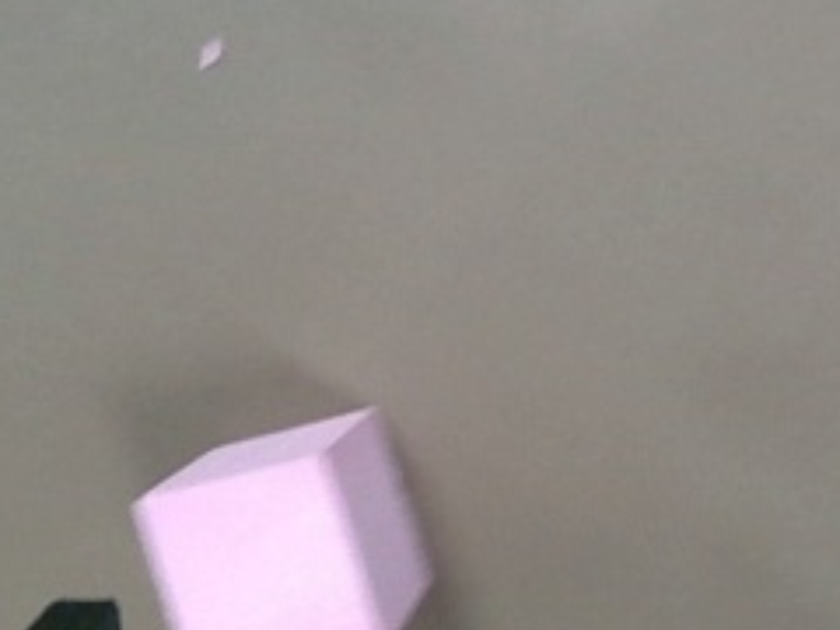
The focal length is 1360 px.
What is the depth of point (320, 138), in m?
0.446
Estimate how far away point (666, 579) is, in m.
0.445
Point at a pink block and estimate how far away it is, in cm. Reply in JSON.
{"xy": [285, 547], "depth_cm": 39.4}
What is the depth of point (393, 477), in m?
0.448
